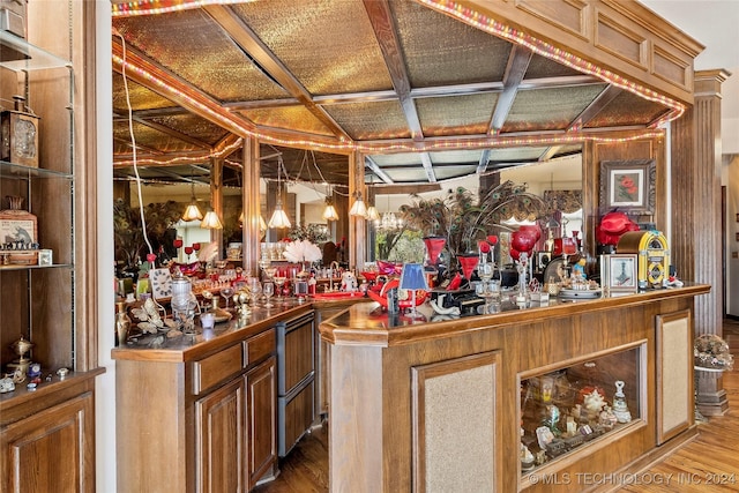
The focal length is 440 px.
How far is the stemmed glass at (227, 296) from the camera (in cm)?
260.2
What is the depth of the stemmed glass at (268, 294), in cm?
282.9
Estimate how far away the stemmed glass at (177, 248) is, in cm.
261.3
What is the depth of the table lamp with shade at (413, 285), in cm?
179.7
